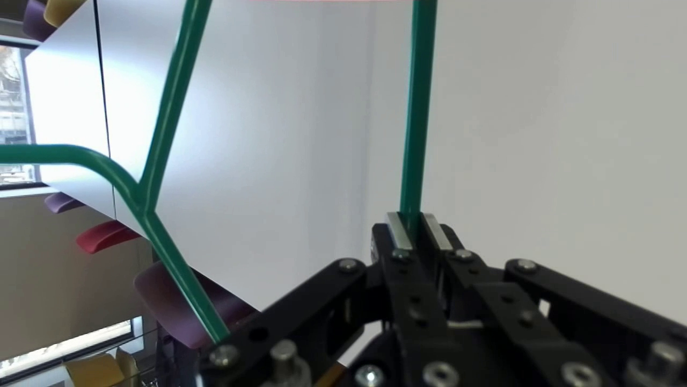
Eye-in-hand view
Depth of the surface at column 583, row 67 from the viewer?
Answer: 30.6 cm.
Who's farther from the camera here, the surface at column 496, row 172 or the surface at column 73, row 215?
Answer: The surface at column 73, row 215.
Which is nearer to the camera, would you say: the surface at column 286, row 104 or the surface at column 123, row 365?
Answer: The surface at column 286, row 104.
How far from the camera would you say the surface at column 588, row 232 is?
Answer: 31.9 cm.
depth of the surface at column 60, row 193
Answer: 199.8 cm.
What's the as-the-crow-flies distance from the surface at column 60, row 193 to the surface at column 286, row 104?
Answer: 202.1 cm.
